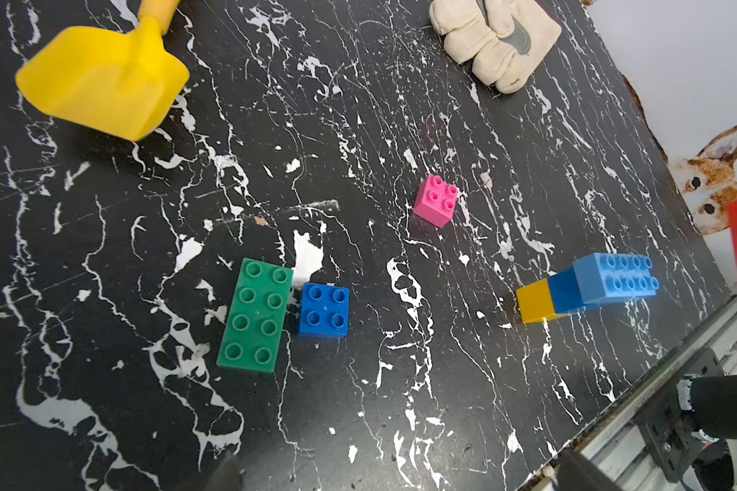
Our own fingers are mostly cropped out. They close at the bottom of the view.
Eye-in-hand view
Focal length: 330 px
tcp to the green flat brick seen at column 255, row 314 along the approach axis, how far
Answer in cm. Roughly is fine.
~11 cm.

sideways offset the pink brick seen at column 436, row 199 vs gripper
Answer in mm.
30 mm to the right.

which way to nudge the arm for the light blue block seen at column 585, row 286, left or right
Right.

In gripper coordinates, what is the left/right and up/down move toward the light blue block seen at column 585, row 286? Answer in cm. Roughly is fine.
14 cm to the right, then 2 cm down.

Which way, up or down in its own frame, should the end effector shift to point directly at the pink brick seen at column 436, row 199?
Up.

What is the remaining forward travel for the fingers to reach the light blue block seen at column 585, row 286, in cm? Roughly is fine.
~15 cm.

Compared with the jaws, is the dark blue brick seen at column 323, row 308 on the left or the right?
Left.

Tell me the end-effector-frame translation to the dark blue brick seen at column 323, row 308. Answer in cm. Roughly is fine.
5 cm to the left, then 2 cm down, then 13 cm forward.

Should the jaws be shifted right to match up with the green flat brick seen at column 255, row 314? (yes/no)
No.

